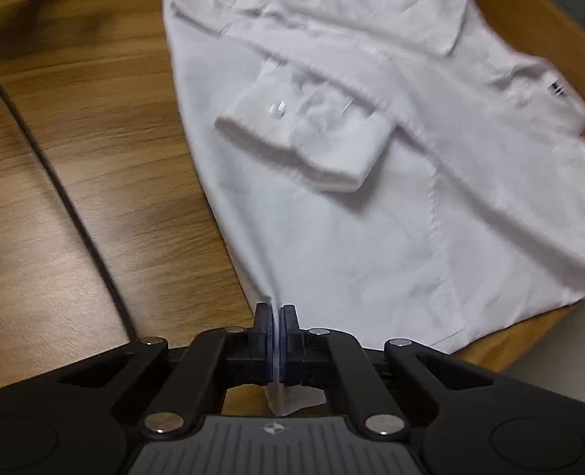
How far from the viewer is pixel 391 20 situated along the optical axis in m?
0.444

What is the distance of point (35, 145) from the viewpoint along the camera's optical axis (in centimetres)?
22.9

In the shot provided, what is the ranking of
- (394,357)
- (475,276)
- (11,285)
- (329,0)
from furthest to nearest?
(329,0)
(475,276)
(11,285)
(394,357)

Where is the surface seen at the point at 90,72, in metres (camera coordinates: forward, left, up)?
(0.286, 0.181, 0.149)

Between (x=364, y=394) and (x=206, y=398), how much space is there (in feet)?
0.101

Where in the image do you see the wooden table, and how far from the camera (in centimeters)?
[5,185], 21.3 centimeters

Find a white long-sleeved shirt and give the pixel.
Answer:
(384,164)

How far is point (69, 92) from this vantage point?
0.879 ft

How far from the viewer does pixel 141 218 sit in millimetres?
230

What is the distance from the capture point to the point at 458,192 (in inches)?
11.50

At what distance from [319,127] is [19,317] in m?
0.229

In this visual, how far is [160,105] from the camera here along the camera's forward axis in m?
0.282

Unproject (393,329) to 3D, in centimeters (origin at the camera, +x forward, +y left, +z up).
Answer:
(21.3, -5.9, -5.4)

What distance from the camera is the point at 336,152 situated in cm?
24.8

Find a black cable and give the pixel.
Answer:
[46, 164]

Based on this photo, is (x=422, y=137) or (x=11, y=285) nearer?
(x=11, y=285)

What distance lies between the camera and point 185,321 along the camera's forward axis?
205 millimetres

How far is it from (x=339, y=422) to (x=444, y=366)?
34 mm

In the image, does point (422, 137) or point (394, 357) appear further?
point (422, 137)

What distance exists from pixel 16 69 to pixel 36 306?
24.5cm
